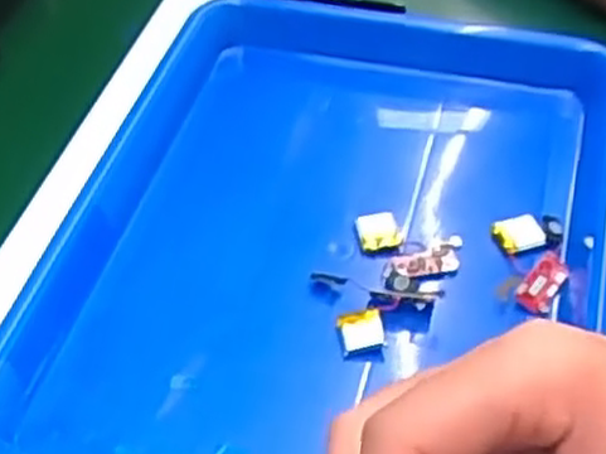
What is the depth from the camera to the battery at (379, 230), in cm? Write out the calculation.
Edges: (357, 238), (401, 228)
Actual size across the view ≈ 2.2 cm
Size in the image = √((401 − 357)² + (238 − 228)²) = 45 px
Focal length ≈ 890 px
Distance = focal length × actual size ÷ size in the image = 890 × 2.2 ÷ 45 = 43.5 cm
